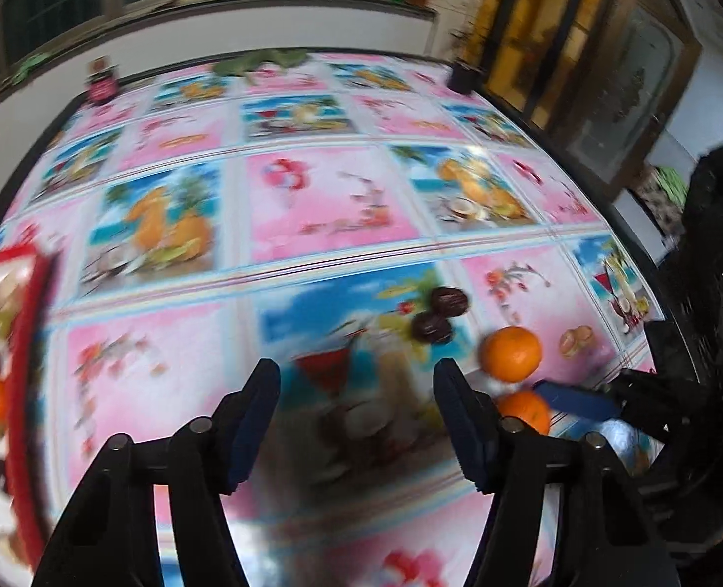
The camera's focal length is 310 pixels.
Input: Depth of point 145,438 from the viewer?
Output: approx. 12.3 cm
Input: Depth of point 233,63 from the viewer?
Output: approx. 39.4 cm
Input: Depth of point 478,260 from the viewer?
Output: approx. 22.9 cm
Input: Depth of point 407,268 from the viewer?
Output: approx. 21.2 cm
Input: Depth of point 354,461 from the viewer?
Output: approx. 14.1 cm
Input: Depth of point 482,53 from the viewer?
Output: approx. 107.6 cm
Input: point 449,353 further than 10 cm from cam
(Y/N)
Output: Y
